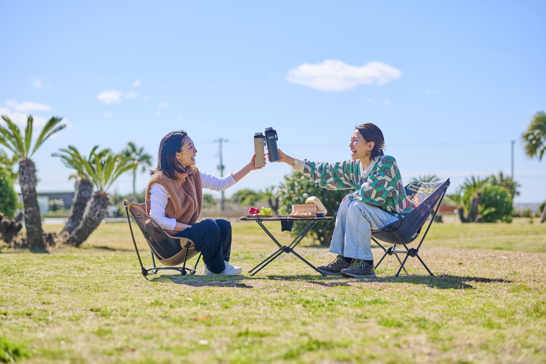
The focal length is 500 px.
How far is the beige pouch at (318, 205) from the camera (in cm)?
513.7
